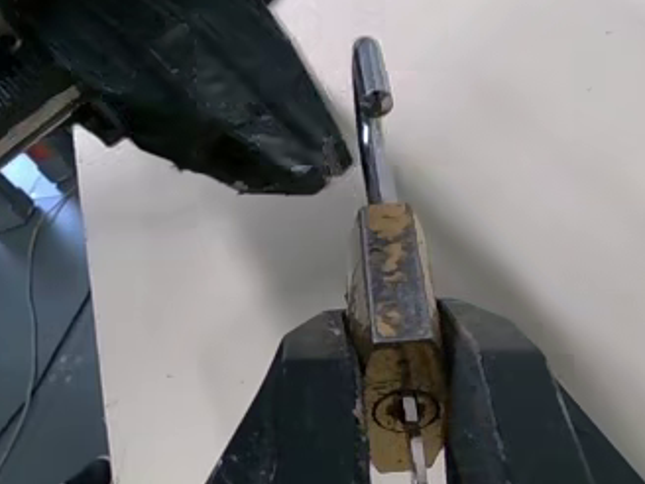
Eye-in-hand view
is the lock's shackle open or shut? the shackle is open.
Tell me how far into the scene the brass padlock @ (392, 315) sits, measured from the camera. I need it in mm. Approximately 90 mm
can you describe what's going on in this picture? a gripper with dark jaws is holding a worn padlock with a key in it over a pale surface. another dark gripper-like part reaches in from the upper left. some cables run along the darker area at the left edge.
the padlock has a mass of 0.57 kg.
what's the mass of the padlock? the padlock's mass is 0.57 kg.
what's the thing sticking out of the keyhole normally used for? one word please unlocking
